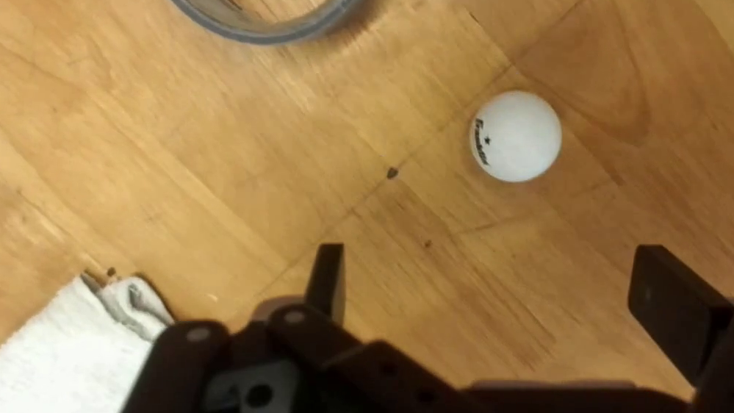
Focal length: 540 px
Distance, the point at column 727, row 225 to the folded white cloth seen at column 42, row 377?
14.8 inches.
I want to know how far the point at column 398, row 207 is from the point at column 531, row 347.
4.3 inches.
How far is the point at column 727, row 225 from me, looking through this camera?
10.4 inches.
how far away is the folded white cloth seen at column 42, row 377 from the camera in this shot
12.3 inches.
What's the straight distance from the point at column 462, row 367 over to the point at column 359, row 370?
9.0 inches.
